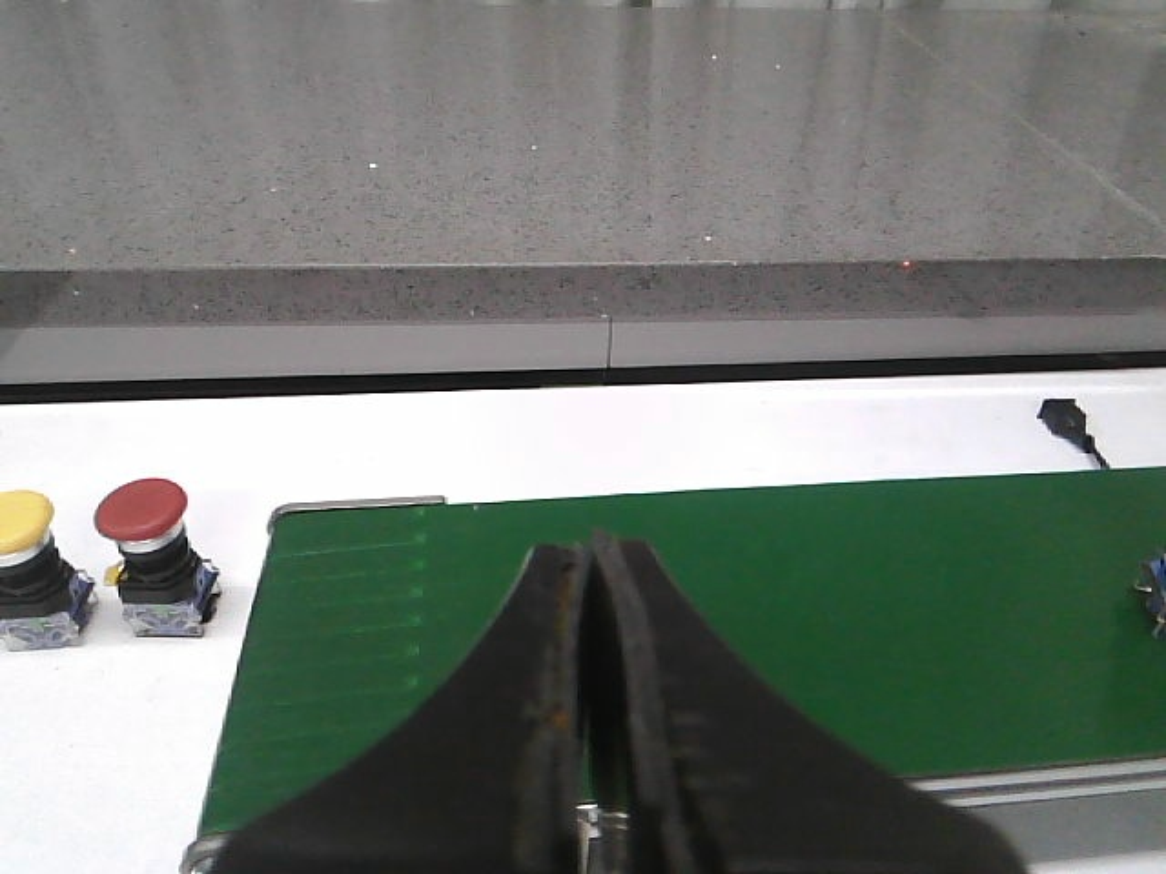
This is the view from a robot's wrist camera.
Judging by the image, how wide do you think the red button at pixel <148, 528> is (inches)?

1.5 inches

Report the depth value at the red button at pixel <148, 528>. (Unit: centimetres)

39.2 centimetres

